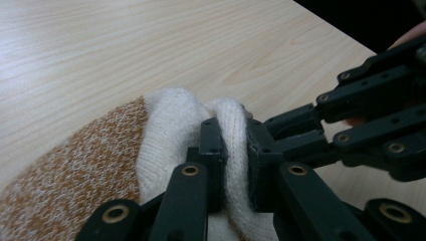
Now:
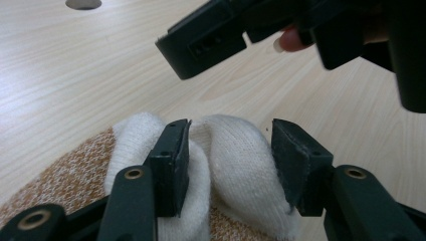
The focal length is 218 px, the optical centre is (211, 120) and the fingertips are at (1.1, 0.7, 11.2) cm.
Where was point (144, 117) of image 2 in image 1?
[180, 96]
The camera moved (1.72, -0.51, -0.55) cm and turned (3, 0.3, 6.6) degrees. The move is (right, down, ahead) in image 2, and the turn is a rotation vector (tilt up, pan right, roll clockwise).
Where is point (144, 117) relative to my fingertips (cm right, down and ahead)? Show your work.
Match in image 1: (180, 96)
Lens distortion: small
With the camera's turn undone = (180, 96) rotated by (-3, -0.3, -6.6) degrees = (177, 111)
Disparity in x = 177 − 144 = 33 px
Pixels from centre = 177 − 211 = -34 px
Depth = (focal length × move right − pixels from centre × move ahead) / disparity = (218 × 1.72 − (-34) × (-0.55)) / 33 = (374.96 − 18.7) / 33 = 356.26 / 33 = 10.8 cm
Right of the camera = (x − centre x) × depth / focal length = (144 − 211) × 10.8 / 218 = -3.3 cm
Down from the camera = (y − centre y) × depth / focal length = (117 − 120) × 10.8 / 218 = -0.1 cm
Offset = (right, down, depth) − fingertips = (-3.3, -0.1, 10.8) − (1.1, 0.7, 11.2) = (-4.4, -0.8, -0.4) cm
Between the fingers? maybe
